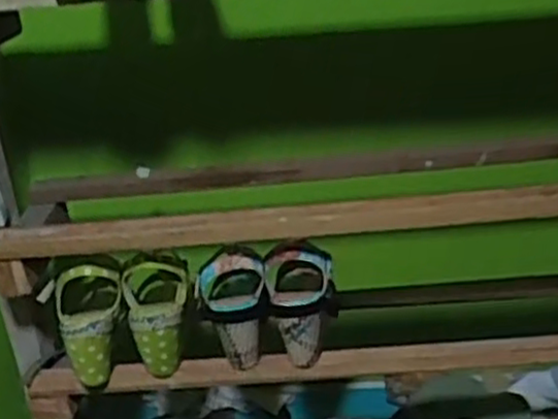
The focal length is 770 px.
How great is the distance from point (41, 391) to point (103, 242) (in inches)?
9.31

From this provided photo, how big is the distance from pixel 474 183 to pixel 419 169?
0.292 ft

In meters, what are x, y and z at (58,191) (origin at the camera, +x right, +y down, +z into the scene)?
(-0.306, -0.025, 1.072)

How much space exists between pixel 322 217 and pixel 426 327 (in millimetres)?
361

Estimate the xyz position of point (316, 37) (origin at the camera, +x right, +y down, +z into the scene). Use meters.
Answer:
(0.056, -0.259, 1.166)

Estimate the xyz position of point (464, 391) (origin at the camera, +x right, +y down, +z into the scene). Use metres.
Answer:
(0.281, 0.276, 1.171)

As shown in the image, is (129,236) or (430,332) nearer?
(129,236)

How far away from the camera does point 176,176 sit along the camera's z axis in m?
1.028

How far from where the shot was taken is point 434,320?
1.145m

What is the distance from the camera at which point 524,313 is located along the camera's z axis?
115.5cm

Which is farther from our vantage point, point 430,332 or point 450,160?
point 430,332

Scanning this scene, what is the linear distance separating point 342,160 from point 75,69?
0.445 m

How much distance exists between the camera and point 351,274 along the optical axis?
1099 mm

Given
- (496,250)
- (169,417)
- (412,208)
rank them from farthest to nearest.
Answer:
(169,417), (496,250), (412,208)

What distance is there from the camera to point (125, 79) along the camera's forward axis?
1.181 m

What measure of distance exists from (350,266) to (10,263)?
45.0 centimetres

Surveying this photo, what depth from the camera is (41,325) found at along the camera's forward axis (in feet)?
3.407

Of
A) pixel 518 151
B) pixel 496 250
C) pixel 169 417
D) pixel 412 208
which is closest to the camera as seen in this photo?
pixel 412 208

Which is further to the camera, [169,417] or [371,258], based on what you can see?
[169,417]

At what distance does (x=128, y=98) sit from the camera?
124.1cm

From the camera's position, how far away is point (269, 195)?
3.521ft

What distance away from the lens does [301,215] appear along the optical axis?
35.05 inches

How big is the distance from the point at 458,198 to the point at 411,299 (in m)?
0.289
